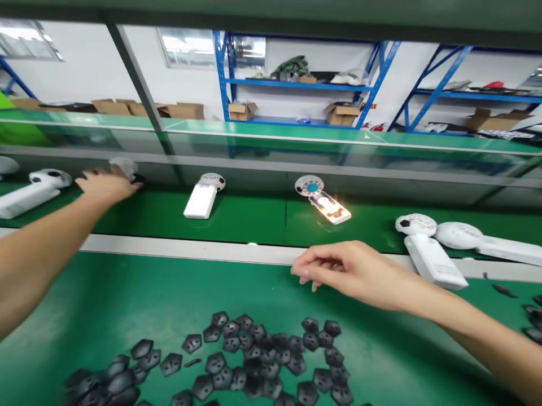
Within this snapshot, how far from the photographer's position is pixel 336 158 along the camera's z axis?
2.807 meters

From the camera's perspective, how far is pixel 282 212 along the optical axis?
0.404m

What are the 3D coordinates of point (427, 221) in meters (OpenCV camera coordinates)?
(0.293, 0.046, 0.328)

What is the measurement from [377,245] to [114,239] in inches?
19.71

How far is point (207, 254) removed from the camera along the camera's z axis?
292 millimetres

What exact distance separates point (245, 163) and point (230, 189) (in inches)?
9.62

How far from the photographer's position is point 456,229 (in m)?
0.319

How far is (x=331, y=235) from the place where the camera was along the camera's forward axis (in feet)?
1.225

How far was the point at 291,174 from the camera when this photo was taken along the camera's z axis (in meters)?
0.556

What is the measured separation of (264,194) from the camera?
466 mm

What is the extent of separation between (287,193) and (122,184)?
36.6cm

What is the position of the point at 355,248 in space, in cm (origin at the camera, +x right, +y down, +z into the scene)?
(9.3, 6.7, 19.4)

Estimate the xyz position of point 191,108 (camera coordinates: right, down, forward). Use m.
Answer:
(-1.147, -1.814, 2.503)

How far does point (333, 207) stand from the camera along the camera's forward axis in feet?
1.258

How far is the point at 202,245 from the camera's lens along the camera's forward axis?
1.004 feet
